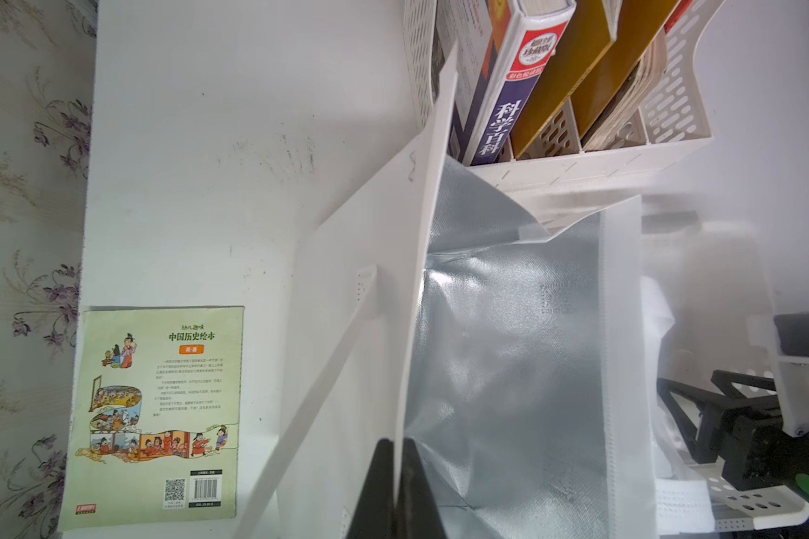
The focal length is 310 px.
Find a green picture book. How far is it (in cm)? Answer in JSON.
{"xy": [152, 456], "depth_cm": 36.9}
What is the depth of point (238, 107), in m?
0.436
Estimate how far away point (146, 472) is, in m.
0.366
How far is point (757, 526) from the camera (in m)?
0.362
